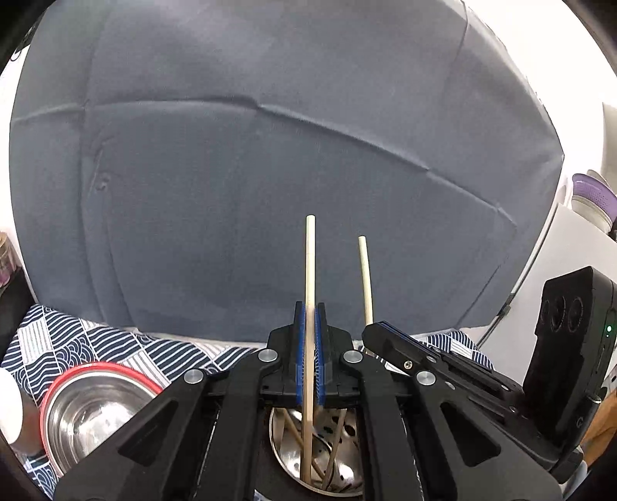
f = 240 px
- the grey fabric backdrop seen at (270, 154) distance to camera: 206 mm
- pixel (340, 175) to the pale wooden chopstick seen at (309, 270) depth separation: 98 mm
- pixel (201, 356) camera range: 291 mm
- pixel (174, 127) compared to pixel (403, 192), nearer: Pixel (174, 127)
- distance camera to the blue-and-white patterned cloth seen at (116, 347): 234 mm
